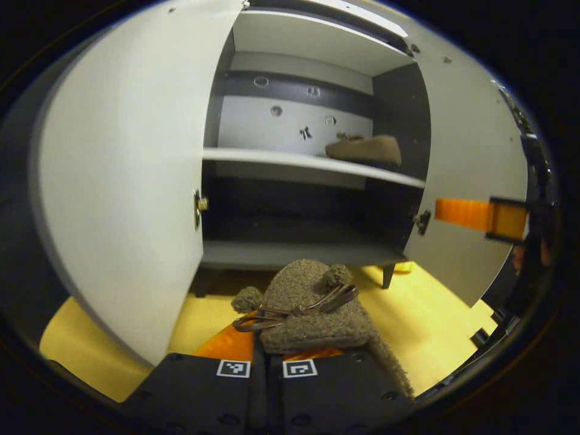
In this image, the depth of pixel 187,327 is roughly 268 mm.
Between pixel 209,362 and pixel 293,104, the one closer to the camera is pixel 209,362.
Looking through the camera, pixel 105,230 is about 71 mm away.
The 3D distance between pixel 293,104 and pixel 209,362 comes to 636 mm.
